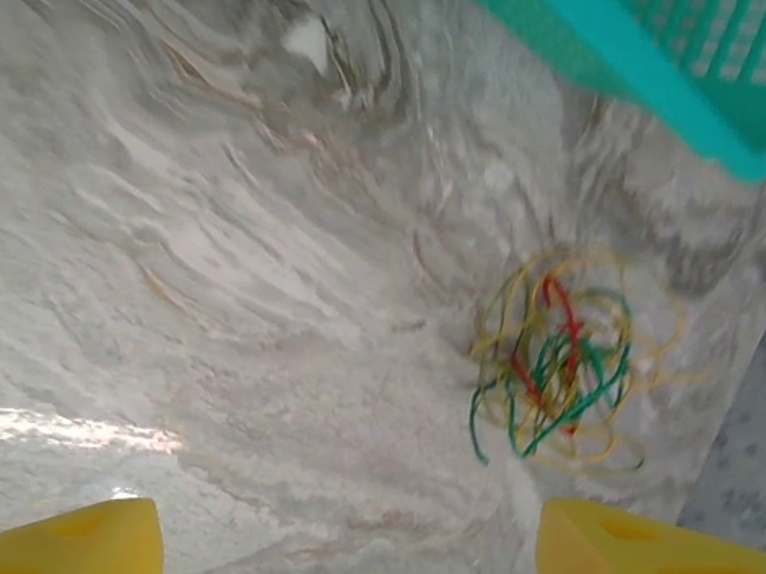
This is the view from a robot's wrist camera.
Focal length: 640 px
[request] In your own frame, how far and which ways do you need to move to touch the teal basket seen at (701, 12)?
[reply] The move is 17.3 centimetres to the right, 6.3 centimetres up and 27.3 centimetres forward.
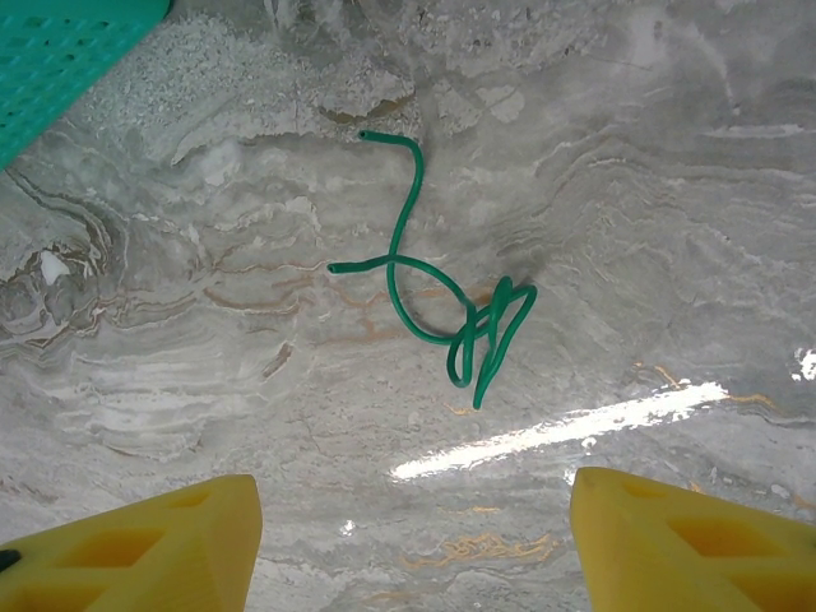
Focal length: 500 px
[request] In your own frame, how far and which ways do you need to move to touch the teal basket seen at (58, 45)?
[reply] The move is 12.6 centimetres to the left, 8.1 centimetres up and 13.1 centimetres forward.
